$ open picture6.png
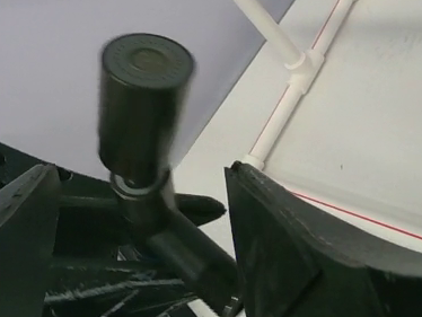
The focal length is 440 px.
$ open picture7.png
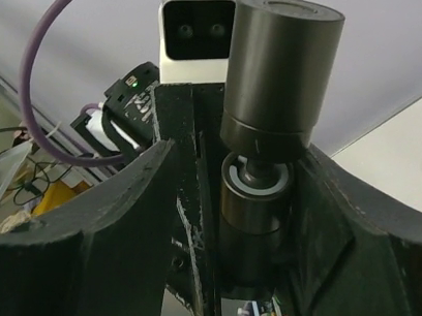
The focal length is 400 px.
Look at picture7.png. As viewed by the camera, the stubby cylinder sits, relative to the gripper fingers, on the right.
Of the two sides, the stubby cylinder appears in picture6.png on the left.
